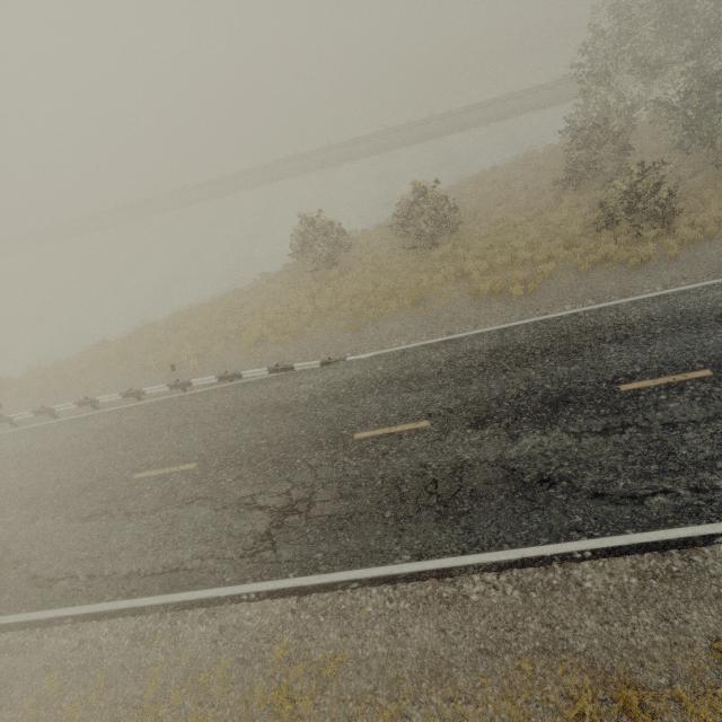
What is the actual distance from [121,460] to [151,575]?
4711mm

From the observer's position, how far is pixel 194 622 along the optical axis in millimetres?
8375

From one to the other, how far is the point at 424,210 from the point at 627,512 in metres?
13.7

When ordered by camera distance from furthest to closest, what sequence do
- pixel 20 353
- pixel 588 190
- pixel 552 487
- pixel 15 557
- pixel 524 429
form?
1. pixel 20 353
2. pixel 588 190
3. pixel 15 557
4. pixel 524 429
5. pixel 552 487

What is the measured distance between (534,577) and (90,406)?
17434 millimetres

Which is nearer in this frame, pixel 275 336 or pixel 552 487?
pixel 552 487

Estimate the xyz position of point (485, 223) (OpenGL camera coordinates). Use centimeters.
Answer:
(636, 699, -1841)

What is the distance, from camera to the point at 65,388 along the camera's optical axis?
17.1 metres

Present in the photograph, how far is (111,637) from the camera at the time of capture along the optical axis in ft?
28.1

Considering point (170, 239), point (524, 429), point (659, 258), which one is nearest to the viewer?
point (524, 429)

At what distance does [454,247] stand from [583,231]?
5.59 m

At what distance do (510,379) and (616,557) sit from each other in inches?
196

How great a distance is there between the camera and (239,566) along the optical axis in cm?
888

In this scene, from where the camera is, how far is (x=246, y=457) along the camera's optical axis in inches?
439

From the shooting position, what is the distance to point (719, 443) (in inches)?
322

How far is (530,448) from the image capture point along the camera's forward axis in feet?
30.0

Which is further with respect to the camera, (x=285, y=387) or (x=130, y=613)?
(x=285, y=387)

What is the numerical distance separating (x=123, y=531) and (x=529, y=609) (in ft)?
34.8

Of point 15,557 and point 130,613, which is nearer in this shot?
point 130,613

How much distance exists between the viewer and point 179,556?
30.9ft
